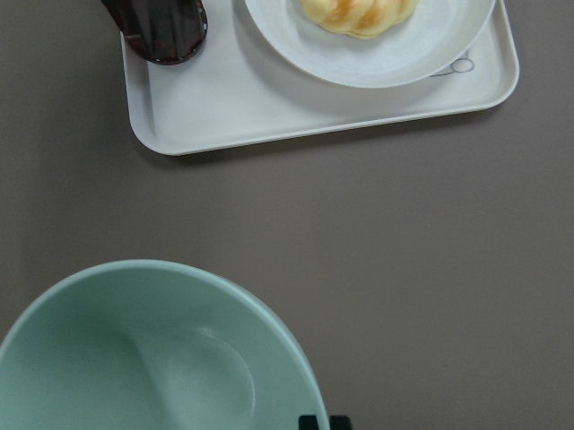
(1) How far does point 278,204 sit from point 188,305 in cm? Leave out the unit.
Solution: 15.3
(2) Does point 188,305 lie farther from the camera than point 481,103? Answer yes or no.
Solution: No
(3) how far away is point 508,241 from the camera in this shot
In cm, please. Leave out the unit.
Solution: 31.8
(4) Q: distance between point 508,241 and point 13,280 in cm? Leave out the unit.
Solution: 38.1
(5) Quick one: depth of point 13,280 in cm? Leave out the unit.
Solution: 31.7
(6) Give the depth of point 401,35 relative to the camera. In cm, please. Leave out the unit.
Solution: 33.5
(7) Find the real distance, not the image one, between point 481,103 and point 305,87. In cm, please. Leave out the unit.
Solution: 14.1
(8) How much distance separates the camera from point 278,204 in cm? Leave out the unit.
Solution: 32.3
